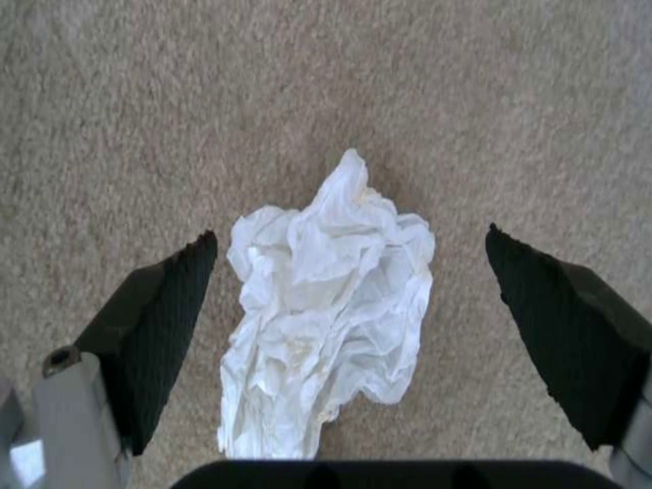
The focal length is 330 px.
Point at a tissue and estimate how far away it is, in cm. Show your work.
Location: (326, 305)
Endpoints: (239, 300), (426, 311)
Span in pixels = √((426 - 239)² + (311 - 300)²) = 187 px
True span ≈ 7.7 cm
Depth = focal length × true span / span in pixels = 330 × 7.7 / 187 = 13.6 cm
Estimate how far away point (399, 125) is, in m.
0.147
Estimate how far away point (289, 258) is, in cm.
12.5
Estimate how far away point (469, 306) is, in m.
0.153
